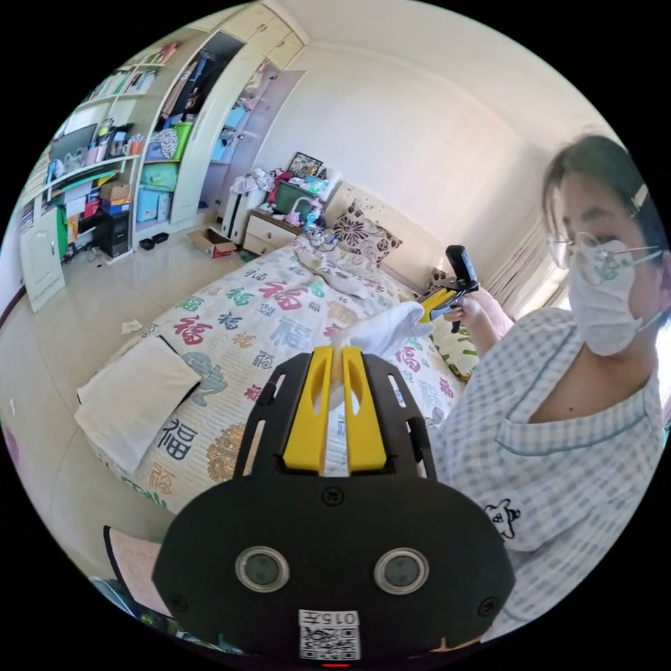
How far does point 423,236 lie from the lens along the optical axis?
1893mm

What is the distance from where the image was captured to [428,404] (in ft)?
2.77

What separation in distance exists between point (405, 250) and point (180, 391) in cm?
227.6

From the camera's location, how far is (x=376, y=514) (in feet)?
0.13

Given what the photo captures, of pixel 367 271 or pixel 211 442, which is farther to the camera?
pixel 367 271

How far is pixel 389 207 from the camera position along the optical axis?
5.849 feet

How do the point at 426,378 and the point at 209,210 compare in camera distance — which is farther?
the point at 209,210

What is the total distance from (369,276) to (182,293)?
1496 mm

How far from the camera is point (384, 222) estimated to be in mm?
1859

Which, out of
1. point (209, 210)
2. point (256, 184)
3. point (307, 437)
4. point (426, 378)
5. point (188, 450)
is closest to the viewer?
point (307, 437)

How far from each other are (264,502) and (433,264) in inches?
97.28

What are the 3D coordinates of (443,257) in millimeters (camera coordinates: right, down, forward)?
(1218, -987, 1987)

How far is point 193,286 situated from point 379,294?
1490 millimetres

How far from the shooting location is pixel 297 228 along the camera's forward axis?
1644 mm

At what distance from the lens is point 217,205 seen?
6.251ft

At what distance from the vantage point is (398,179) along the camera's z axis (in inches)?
63.40

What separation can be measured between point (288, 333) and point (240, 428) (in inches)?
15.59

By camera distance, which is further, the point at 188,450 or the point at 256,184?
the point at 256,184

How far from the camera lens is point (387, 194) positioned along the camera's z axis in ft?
5.70

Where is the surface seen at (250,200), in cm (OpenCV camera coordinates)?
(-87.5, -138.3, 150.1)

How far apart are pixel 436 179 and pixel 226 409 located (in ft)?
8.44

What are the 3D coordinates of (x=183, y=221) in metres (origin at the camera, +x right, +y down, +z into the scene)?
(-1.774, -1.356, 1.533)

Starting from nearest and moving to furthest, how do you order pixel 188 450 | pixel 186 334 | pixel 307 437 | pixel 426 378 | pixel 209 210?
pixel 307 437 → pixel 188 450 → pixel 186 334 → pixel 426 378 → pixel 209 210
